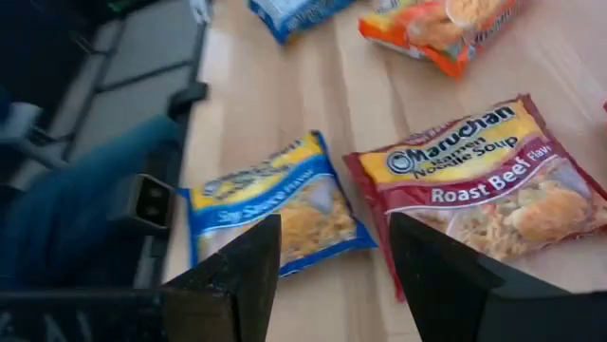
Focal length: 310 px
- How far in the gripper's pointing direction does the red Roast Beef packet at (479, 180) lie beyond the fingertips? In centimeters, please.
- 8.1 cm.
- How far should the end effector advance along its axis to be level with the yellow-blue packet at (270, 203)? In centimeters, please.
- About 10.5 cm.
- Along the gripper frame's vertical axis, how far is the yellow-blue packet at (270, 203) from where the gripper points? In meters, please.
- Move 0.044 m down.
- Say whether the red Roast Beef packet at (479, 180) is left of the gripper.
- no
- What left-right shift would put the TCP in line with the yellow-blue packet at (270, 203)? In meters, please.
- Looks like 0.035 m to the left.
